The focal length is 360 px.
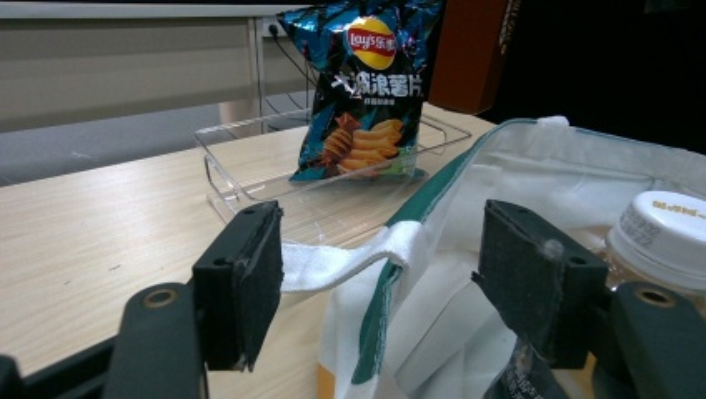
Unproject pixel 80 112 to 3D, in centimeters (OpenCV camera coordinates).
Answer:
(-99.7, -32.0, 131.8)

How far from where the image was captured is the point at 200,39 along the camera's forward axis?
1.430 metres

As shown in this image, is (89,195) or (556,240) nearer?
(556,240)

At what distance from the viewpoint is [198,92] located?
59.94 inches

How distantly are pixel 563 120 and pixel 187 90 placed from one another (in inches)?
61.01

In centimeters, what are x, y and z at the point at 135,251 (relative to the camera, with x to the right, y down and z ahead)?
(-19.0, 4.7, 31.6)

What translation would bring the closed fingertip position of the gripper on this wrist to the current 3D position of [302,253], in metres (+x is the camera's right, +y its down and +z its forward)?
(-0.034, 0.019, 0.058)

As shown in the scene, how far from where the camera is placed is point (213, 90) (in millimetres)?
1556

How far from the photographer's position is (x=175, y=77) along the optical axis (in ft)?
4.739

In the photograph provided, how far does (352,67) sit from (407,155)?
0.371 ft

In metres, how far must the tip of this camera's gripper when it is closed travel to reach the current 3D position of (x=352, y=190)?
0.310

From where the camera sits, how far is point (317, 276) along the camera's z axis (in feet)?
0.518

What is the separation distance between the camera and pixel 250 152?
19.54 inches

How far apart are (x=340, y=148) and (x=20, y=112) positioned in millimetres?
1411

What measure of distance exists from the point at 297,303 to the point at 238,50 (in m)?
1.510

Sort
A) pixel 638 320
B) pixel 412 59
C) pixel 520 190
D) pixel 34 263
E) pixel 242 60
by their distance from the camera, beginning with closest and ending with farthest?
pixel 638 320, pixel 520 190, pixel 34 263, pixel 412 59, pixel 242 60

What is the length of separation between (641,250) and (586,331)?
2.37 inches

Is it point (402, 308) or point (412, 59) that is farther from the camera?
point (412, 59)

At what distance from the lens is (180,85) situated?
1.471 metres

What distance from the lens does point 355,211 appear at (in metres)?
0.387

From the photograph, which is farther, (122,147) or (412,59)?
(122,147)

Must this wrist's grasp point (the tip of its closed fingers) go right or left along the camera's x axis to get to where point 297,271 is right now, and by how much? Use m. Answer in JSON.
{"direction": "left", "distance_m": 0.035}

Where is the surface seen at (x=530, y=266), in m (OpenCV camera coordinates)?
(0.039, 0.015, 0.078)

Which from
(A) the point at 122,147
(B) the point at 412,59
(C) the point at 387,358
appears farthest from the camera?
(A) the point at 122,147

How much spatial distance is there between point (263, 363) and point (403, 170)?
0.821 ft

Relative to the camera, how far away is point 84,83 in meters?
1.283

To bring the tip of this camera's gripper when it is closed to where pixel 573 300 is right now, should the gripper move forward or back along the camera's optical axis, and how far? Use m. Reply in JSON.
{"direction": "back", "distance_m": 0.043}
